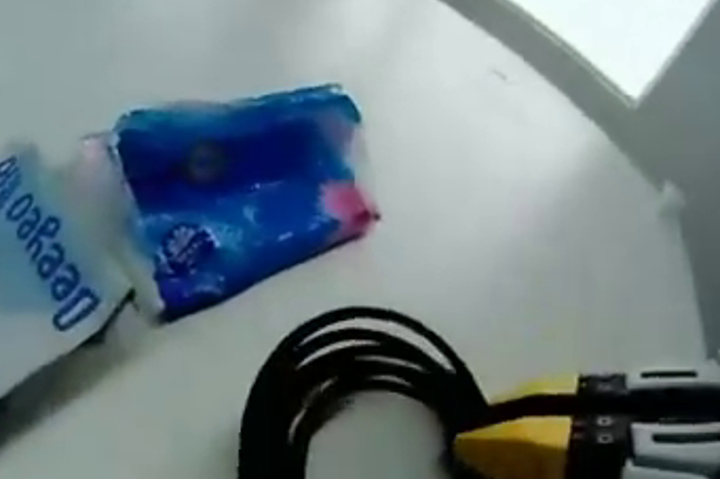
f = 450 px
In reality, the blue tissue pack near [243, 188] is 0.074 m wide.
